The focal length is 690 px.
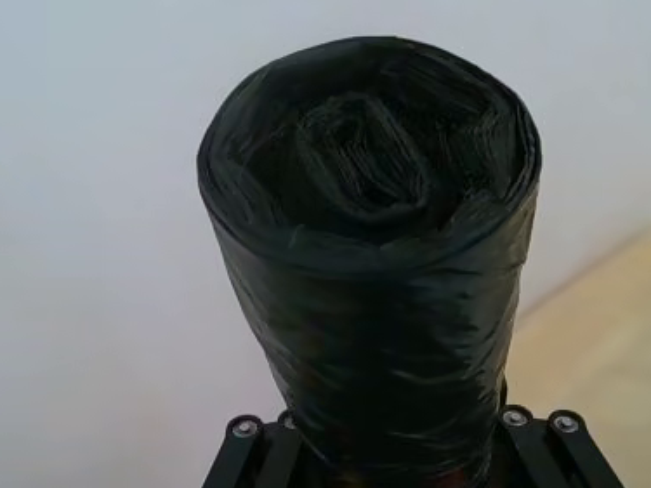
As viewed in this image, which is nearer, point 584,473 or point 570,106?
point 584,473

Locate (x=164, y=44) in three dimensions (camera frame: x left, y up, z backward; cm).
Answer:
(6.3, 7.8, -28.0)

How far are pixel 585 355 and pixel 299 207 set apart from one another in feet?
1.59

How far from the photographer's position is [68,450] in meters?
0.28

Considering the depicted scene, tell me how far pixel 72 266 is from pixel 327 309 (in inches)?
8.03

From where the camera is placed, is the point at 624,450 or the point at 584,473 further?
the point at 624,450

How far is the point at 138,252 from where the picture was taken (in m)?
0.29

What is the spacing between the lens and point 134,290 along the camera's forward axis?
0.29 m

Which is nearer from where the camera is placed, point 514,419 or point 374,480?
point 374,480

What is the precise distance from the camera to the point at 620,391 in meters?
0.51

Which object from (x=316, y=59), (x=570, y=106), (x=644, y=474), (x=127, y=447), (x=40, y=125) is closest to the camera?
(x=316, y=59)

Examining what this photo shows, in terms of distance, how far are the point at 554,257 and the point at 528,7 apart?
19.2 cm

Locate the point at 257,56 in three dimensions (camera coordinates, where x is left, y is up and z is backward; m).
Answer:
(0.029, 0.082, -0.310)

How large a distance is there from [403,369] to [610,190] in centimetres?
51.3

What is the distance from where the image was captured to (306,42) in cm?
32.7

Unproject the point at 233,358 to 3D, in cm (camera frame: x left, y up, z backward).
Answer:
(4.4, -5.6, -33.3)

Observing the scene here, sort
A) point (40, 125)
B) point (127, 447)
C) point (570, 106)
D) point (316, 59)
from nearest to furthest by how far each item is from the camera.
point (316, 59) → point (40, 125) → point (127, 447) → point (570, 106)

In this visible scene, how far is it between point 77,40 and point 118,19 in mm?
18

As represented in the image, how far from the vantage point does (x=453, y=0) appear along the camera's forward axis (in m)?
0.39

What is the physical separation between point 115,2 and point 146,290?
113mm

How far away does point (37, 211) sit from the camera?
258 mm

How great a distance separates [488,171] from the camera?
0.10 meters

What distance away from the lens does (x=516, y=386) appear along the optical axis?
47.3 cm
